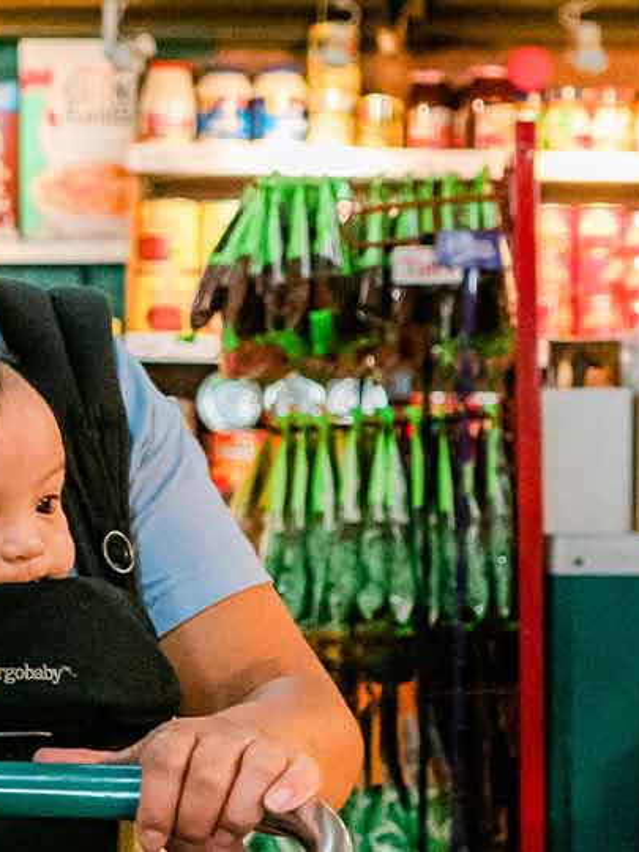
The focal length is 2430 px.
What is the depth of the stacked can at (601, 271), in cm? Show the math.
Endpoints: (603, 204), (598, 339)
Actual size ≈ 26.2 cm
Size in pixels = √((603 − 598)² + (339 − 204)²) = 135 px
Depth = focal length × actual size / size in pixels = 2430 × 26.2 / 135 = 471.6 cm
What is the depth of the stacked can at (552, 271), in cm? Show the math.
Endpoints: (554, 203), (553, 340)
Actual size ≈ 26.6 cm
Size in pixels = √((554 − 553)² + (340 − 203)²) = 137 px
Depth = focal length × actual size / size in pixels = 2430 × 26.6 / 137 = 471.8 cm
